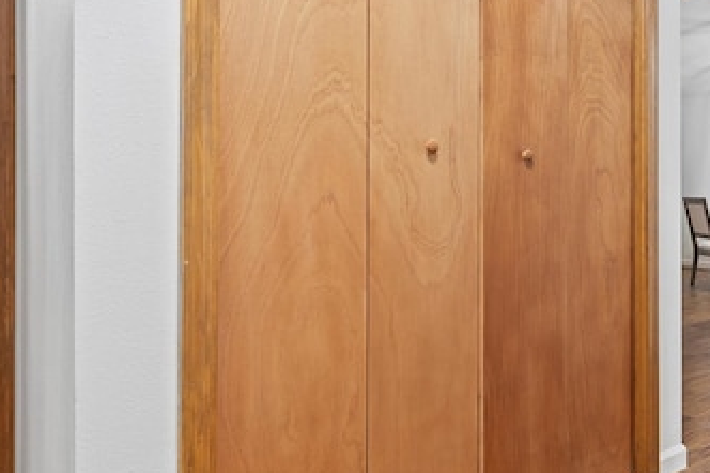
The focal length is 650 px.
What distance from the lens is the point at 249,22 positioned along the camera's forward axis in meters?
1.32

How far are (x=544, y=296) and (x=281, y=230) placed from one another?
88 cm

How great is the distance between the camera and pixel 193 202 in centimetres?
127

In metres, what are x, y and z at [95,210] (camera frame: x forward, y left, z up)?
(1.21, 0.46, 0.05)

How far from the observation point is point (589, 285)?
1997 mm

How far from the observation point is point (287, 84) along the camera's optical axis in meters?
1.38

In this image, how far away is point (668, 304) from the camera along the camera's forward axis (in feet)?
7.28

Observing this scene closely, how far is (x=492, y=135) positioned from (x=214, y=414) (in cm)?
97

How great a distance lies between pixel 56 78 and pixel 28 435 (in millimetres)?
1066

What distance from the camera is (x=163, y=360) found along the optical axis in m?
1.30

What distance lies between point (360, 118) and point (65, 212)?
0.63m

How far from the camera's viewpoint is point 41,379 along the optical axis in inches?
65.7

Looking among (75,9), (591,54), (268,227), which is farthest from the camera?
(591,54)

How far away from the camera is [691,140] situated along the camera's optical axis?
763cm

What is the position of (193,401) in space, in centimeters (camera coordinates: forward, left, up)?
(130, 30, -31)

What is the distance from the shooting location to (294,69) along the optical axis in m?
1.38

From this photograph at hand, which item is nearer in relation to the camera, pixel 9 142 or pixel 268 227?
pixel 268 227

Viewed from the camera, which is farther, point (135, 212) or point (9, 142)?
point (9, 142)

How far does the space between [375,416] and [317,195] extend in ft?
1.77

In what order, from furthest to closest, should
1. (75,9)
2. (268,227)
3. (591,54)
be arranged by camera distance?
(591,54), (268,227), (75,9)

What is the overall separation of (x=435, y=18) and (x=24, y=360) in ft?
4.95

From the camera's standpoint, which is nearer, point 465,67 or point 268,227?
point 268,227

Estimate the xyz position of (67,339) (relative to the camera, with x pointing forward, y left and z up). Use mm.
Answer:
(1271, 519, -182)
